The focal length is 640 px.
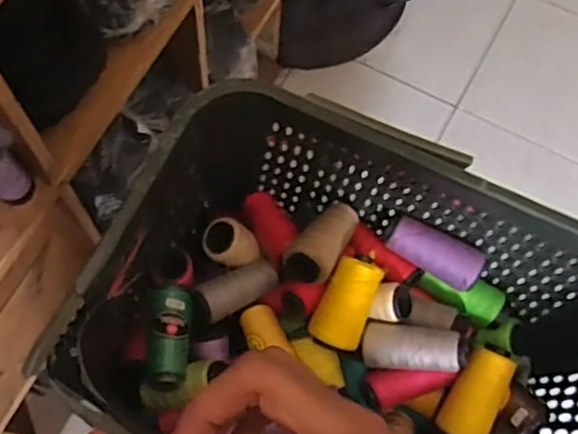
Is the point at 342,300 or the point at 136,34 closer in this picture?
the point at 342,300

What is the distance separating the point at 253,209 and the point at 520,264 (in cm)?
31.5

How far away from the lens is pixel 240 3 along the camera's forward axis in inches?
46.68

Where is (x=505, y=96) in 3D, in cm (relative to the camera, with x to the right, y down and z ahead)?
(50.6, -28.1, 157.3)

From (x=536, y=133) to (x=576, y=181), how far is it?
184mm

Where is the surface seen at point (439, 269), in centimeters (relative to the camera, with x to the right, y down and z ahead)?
(17.0, 6.0, 74.5)

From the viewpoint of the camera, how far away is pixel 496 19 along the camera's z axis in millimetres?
1615

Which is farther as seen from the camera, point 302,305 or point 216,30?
point 216,30

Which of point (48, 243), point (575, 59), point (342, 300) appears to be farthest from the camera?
point (575, 59)

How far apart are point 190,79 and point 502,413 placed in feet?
2.208

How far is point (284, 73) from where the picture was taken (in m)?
1.543

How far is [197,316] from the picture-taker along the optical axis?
0.744 meters

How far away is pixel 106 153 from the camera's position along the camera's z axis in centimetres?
94.7

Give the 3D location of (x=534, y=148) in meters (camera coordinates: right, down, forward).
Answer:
(0.535, -0.148, 1.471)

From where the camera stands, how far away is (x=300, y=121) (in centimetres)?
69.7

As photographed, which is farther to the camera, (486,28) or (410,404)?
(486,28)

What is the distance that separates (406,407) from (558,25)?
3.673 ft

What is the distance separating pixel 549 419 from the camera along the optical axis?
76.7 cm

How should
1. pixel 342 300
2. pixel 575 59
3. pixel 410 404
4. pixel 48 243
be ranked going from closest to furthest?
pixel 342 300
pixel 410 404
pixel 48 243
pixel 575 59

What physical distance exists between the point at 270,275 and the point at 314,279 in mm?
81

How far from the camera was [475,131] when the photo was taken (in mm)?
1520

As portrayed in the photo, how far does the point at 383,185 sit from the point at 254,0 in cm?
60.5

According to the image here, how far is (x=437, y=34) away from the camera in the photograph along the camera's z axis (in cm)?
157.7
